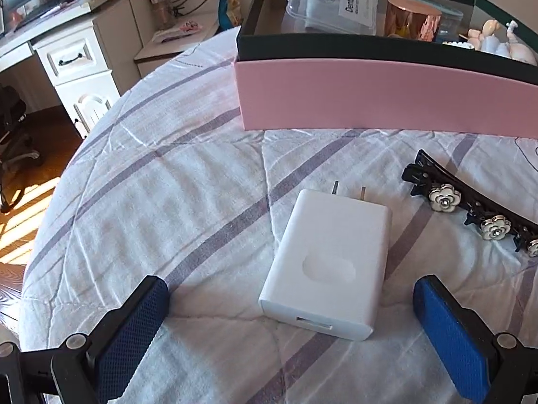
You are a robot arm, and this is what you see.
the depth move for the pink box at (411,102) to reach the white plug charger, relative to the camera, is closer
Left/right direction to push the pink box at (411,102) to the white plug charger: left.
In this shot, the vertical image direction of the pink box at (411,102) with respect to the white plug charger is up.
